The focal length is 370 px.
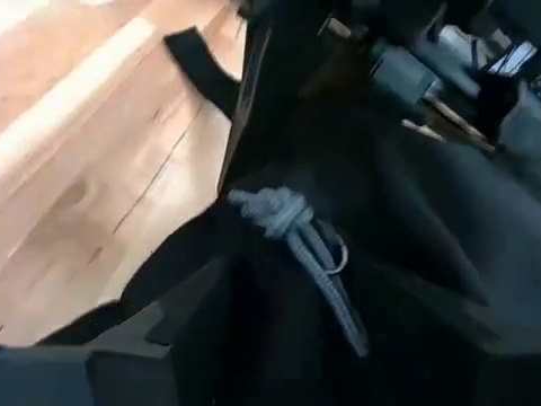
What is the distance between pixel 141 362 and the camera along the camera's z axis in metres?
0.043

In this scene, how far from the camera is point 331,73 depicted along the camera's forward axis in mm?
120

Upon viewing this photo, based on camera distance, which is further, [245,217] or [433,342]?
[245,217]

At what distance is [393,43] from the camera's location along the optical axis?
11.7cm

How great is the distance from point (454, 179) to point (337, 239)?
0.039 m

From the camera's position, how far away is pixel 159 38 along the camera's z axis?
0.885ft

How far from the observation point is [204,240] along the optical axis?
12.0cm

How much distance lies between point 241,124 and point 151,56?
0.162 meters

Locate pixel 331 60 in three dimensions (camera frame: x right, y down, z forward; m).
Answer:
(0.019, -0.044, 0.115)

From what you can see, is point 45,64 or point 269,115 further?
point 45,64

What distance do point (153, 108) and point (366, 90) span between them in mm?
161

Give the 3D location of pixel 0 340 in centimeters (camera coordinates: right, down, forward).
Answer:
(-11.3, 5.7, 14.9)

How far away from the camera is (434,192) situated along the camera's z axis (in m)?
0.106

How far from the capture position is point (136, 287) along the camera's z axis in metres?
0.117

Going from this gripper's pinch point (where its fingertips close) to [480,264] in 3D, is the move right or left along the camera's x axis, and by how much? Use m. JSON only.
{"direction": "right", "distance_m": 0.050}

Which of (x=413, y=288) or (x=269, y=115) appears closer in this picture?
(x=413, y=288)

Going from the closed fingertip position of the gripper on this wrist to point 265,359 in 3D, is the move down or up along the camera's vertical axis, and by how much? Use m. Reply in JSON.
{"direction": "down", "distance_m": 0.024}

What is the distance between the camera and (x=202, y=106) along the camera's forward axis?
0.851ft

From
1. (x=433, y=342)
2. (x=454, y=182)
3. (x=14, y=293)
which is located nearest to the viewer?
(x=433, y=342)

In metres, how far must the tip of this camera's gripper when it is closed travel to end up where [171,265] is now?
0.041

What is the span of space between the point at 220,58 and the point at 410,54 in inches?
7.91

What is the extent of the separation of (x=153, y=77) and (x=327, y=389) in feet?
0.744

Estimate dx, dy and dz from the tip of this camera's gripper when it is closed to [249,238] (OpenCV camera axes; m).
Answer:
(-0.014, -0.008, 0.002)

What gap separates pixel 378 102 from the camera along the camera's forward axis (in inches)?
4.77

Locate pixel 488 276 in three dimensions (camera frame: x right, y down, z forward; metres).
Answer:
(0.060, 0.020, 0.101)

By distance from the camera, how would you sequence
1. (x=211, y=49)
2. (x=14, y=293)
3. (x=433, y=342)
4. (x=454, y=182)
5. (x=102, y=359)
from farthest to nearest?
(x=211, y=49)
(x=14, y=293)
(x=454, y=182)
(x=433, y=342)
(x=102, y=359)

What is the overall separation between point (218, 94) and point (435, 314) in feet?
0.766
